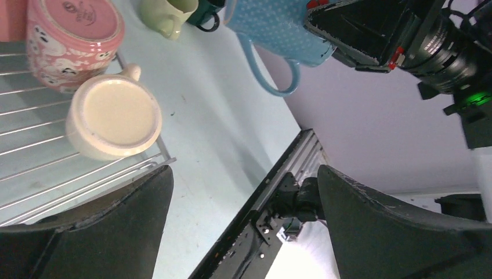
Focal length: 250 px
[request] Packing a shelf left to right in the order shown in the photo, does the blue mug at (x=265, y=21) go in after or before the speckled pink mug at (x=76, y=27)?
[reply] after
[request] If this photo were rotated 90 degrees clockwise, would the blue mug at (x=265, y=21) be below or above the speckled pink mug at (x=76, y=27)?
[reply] below
